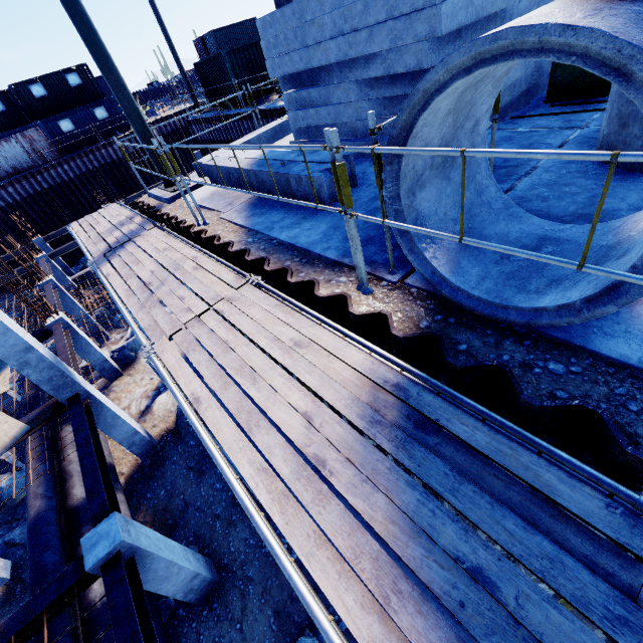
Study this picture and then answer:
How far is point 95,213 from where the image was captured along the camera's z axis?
30.0ft

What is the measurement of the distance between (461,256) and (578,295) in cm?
93

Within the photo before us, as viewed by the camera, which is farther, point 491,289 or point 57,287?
point 57,287

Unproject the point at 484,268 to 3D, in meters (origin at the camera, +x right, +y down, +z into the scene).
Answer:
(1.35, -0.44, 2.66)

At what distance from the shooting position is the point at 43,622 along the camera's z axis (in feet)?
16.0

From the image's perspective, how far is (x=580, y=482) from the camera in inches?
65.8

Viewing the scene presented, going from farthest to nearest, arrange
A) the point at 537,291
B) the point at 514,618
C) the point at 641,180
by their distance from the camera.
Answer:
the point at 641,180 → the point at 537,291 → the point at 514,618

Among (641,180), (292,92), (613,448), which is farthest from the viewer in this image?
(292,92)

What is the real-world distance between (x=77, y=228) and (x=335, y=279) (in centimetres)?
844

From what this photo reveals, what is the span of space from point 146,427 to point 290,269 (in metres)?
10.9

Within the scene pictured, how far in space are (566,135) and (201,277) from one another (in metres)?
5.49

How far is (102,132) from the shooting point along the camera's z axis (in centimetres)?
2750

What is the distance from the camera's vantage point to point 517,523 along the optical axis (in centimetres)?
162

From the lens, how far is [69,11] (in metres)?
5.73

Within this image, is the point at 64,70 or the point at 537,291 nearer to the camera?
the point at 537,291

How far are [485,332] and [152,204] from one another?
27.0 ft

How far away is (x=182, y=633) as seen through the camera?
695 cm

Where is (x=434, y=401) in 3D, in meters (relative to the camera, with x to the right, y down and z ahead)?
(0.78, 0.55, 2.22)

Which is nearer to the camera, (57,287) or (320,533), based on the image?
(320,533)

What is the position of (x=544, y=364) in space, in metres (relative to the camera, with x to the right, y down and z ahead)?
(1.46, 0.28, 2.11)

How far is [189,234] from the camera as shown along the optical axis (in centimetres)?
602

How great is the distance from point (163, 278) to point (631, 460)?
5209 millimetres

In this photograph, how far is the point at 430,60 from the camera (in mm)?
4285
